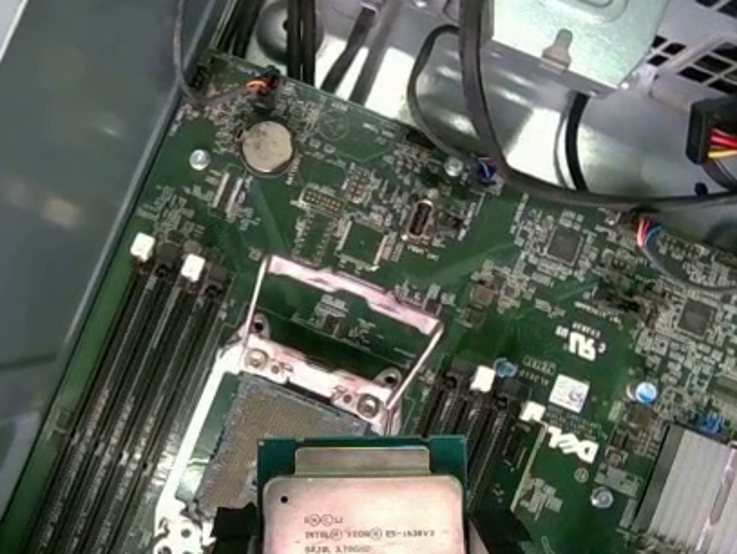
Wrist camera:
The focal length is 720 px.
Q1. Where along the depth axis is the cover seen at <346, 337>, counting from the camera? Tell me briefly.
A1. 0.281 meters, roughly.

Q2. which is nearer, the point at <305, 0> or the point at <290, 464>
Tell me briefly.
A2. The point at <290, 464>, I think.

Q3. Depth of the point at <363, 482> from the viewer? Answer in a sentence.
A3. It's about 0.150 meters away.

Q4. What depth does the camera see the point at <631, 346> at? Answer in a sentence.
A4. The depth is 0.289 meters.

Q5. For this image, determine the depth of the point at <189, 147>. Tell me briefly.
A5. About 0.280 meters.

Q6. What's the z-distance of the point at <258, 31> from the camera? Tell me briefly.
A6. Maybe 0.299 meters.

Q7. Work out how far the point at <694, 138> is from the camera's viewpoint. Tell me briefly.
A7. 0.259 meters, roughly.

